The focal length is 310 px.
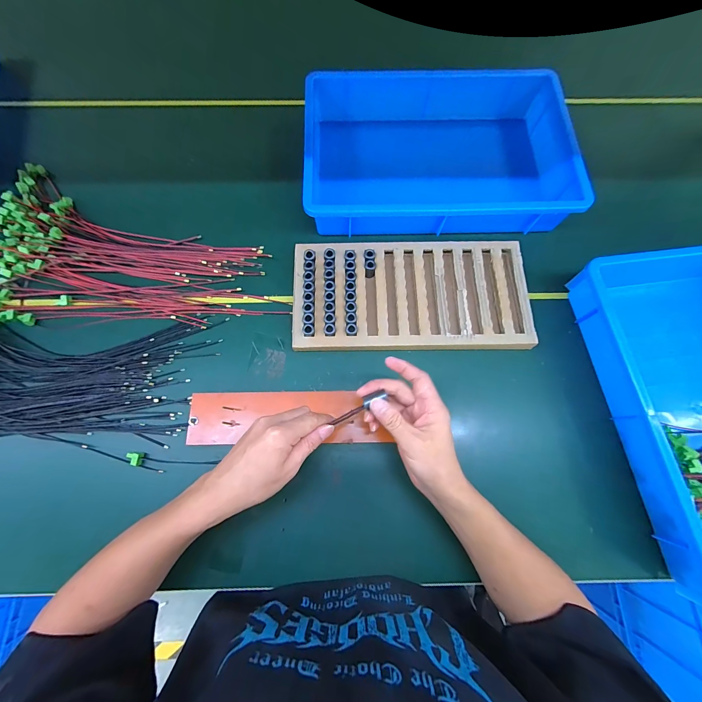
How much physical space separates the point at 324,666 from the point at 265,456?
0.168 metres

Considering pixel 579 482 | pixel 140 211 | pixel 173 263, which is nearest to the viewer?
pixel 579 482

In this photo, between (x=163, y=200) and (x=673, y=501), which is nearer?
(x=673, y=501)

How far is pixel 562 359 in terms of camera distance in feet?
1.516

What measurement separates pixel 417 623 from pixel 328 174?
0.643 meters

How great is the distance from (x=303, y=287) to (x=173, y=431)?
0.899ft

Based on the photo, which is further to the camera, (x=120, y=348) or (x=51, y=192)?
(x=51, y=192)

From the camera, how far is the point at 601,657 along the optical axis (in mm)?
272

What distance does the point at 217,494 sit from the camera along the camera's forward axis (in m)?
0.305

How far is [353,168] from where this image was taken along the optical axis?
0.573 m

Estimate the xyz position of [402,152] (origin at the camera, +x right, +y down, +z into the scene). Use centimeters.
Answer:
(10.0, -38.5, 59.9)

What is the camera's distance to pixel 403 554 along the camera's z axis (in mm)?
397

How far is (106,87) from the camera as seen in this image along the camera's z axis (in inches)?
27.41

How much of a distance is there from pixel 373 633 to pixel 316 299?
1.285ft

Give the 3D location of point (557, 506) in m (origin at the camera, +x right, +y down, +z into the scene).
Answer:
(0.281, 0.212, 0.420)

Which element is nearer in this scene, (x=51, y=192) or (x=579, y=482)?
(x=579, y=482)

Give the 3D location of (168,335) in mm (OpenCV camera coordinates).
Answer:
(-277, -23, 468)

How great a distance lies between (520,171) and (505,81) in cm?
14.8

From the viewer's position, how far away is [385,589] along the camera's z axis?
34.9 cm

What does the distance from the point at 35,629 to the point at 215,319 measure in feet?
1.221

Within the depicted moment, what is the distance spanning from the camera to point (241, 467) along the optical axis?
1.017 ft

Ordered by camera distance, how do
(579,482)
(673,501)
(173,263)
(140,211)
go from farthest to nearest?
(140,211) > (173,263) > (579,482) > (673,501)

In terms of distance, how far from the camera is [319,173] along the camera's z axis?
1.805ft
